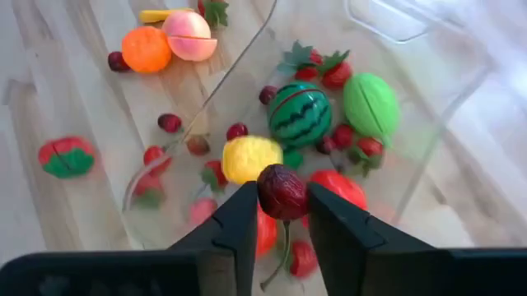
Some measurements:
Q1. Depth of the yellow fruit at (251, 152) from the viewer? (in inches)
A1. Around 9.5 inches.

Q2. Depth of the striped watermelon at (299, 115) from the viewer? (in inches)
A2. Around 9.2 inches.

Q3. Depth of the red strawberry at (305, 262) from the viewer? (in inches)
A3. Around 9.1 inches.

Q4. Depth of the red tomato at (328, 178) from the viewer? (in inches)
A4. Around 9.1 inches.

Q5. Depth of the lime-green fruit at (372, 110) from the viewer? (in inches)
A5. Around 10.0 inches.

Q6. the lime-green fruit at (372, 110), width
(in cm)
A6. Around 5.0 centimeters.

